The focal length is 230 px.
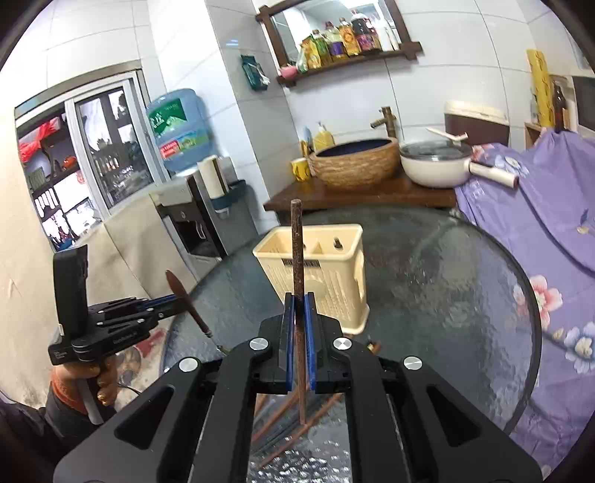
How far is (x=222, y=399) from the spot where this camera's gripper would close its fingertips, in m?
0.08

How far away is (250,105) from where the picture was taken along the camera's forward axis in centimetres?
91.9

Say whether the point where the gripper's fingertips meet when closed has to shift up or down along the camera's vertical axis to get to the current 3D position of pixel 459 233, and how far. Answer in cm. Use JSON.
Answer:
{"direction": "up", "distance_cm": 5.1}

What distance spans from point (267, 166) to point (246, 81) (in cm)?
44.5

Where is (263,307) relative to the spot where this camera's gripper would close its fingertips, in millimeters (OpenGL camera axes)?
(-71, -102, -321)

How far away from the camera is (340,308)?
0.31 m

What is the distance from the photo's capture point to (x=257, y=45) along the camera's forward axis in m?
0.89

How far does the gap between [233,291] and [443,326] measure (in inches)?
17.73

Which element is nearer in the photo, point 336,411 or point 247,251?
point 336,411

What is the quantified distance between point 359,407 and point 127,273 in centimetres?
123.1

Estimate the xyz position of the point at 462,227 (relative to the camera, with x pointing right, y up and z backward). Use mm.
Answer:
(413, 30, -463)

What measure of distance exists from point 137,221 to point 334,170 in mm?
978

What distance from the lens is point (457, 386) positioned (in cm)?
19.2

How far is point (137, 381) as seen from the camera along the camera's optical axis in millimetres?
425

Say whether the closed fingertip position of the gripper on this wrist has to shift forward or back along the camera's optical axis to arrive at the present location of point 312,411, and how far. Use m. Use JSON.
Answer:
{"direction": "forward", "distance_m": 0.108}

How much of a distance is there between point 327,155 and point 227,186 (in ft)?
1.59

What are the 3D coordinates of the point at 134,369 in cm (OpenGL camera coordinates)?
(-48.3, -38.6, -46.2)

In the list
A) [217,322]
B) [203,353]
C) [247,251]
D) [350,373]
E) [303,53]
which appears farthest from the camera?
[303,53]

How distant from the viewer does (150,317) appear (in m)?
0.19

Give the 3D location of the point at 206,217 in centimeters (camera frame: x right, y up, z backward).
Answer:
(-40.6, 9.6, -95.9)

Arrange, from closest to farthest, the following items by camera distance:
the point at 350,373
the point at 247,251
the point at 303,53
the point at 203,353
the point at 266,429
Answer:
1. the point at 350,373
2. the point at 266,429
3. the point at 203,353
4. the point at 247,251
5. the point at 303,53

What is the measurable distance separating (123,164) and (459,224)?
1.46 metres

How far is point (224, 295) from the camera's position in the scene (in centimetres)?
52.2

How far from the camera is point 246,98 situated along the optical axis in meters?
0.89

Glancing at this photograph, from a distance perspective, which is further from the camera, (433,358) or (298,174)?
(298,174)

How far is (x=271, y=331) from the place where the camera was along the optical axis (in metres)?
0.09
